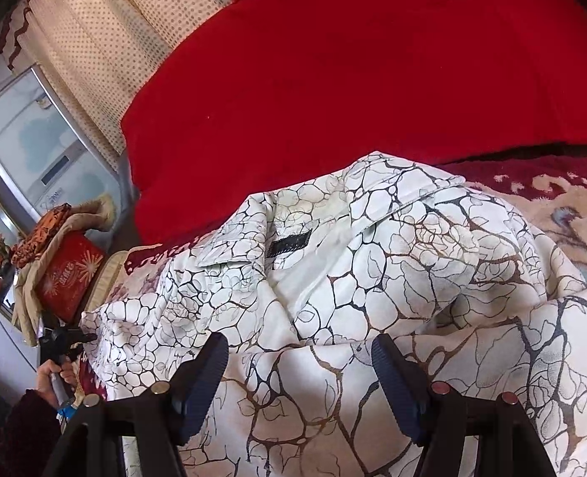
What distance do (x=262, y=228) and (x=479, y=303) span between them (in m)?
0.263

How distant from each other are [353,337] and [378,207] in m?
0.098

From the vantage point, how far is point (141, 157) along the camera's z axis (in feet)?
2.451

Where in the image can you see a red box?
(69, 278)

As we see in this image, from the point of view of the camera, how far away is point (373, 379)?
116 millimetres

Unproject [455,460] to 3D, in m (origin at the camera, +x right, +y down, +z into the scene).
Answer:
(0.039, 0.051, 0.034)

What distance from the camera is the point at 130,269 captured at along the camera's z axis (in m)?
0.736

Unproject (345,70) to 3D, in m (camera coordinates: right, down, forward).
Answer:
(0.081, -0.274, 0.345)

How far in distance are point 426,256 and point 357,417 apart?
103mm

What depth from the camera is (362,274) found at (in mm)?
174

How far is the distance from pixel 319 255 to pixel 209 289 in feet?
0.542

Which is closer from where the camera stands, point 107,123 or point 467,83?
point 467,83

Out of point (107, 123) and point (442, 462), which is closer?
point (442, 462)

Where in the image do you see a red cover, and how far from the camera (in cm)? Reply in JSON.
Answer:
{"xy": [356, 81], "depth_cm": 34.0}

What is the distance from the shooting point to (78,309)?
26.87 inches

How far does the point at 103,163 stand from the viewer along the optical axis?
3.604ft

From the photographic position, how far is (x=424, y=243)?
0.491 ft

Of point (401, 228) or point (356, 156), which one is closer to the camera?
point (401, 228)

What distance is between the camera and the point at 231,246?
0.321m
